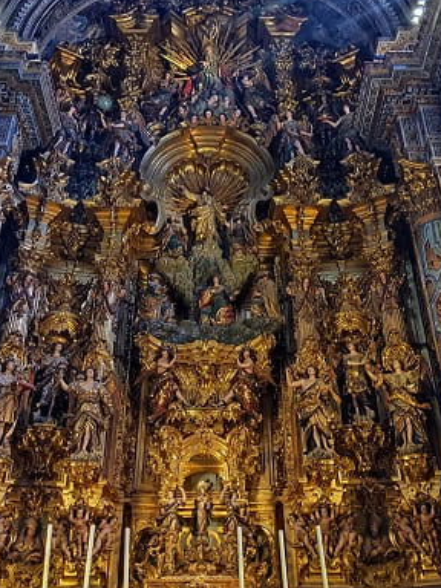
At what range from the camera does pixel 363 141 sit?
1343 cm

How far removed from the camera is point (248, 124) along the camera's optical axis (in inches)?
558

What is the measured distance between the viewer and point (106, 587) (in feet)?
30.1

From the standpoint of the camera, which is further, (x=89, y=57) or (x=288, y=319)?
(x=89, y=57)

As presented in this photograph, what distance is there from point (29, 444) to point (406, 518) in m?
5.31

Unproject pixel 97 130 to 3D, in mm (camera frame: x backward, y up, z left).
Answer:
(-14168, 3417, 2581)

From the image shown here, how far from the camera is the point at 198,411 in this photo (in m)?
10.7

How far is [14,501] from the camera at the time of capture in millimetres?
9677

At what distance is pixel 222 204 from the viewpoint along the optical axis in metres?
13.7

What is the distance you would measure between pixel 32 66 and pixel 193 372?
629 cm

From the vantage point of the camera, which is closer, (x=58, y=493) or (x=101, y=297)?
(x=58, y=493)

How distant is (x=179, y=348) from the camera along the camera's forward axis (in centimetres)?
1111

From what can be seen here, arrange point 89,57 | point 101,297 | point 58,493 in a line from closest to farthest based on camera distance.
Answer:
point 58,493 → point 101,297 → point 89,57

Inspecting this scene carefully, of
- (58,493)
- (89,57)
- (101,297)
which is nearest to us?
(58,493)

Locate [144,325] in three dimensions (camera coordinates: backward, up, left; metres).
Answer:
(-11.48, -0.52, 1.27)

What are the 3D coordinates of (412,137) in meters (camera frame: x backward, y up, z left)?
(-11.86, 2.74, -3.36)

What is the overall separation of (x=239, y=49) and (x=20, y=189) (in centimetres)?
660

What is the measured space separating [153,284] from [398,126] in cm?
520

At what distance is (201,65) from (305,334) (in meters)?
7.34

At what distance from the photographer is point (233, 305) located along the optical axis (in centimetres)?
1219

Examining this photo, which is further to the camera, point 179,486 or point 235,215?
point 235,215

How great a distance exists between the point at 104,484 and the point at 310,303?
14.3ft

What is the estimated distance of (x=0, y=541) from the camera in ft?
29.9
